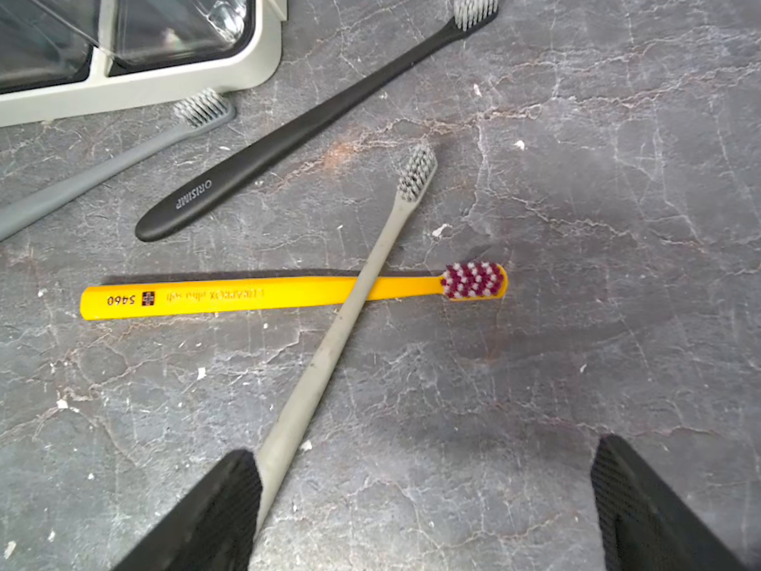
How far left/right must the TCP travel to sit in line with the black toothbrush @ column 320, row 119, in millimetres? Roughly is fine.
left 45
What direction, left or right, puts the gripper in line with the dark grey toothbrush @ column 43, row 200?
left
Sighting down the gripper, is the yellow toothbrush @ column 210, row 296 within 50 mm of that line?
nope
State the lateral offset of the beige toothbrush @ column 345, row 318 with respect to the gripper tips. I need it in millimetres. Roughly is fine.
left 29
In camera terms, does the TCP go up or down to point at the black toothbrush @ column 320, row 119?
up
From the gripper's perspective, how far above or below its aim is the dark grey toothbrush @ column 43, row 200, in millimetres? Roughly is fine.
up 13
